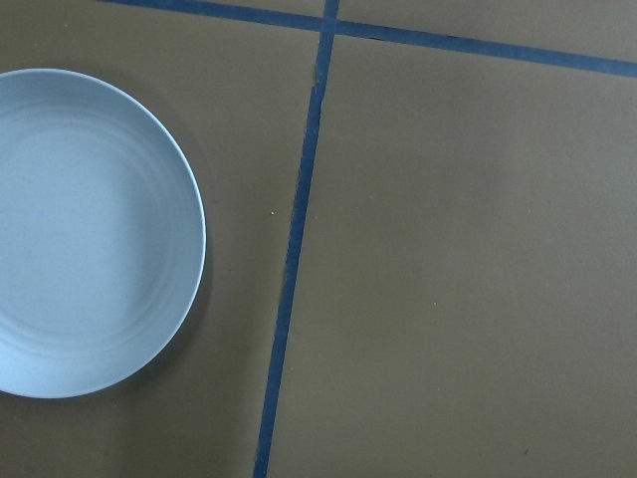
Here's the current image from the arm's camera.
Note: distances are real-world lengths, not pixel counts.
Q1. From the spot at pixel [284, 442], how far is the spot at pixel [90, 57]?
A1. Straight line: 32.1 centimeters.

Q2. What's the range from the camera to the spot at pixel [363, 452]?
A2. I'd say 34.7 centimeters.

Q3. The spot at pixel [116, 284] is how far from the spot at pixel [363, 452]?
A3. My estimate is 22.3 centimeters.

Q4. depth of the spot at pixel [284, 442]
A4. Somewhere near 34.8 centimeters.

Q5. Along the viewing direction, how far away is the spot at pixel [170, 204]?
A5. Roughly 33.4 centimeters.

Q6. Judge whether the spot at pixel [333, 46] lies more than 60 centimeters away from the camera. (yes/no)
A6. No.

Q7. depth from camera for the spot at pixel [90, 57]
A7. Depth: 33.9 centimeters.

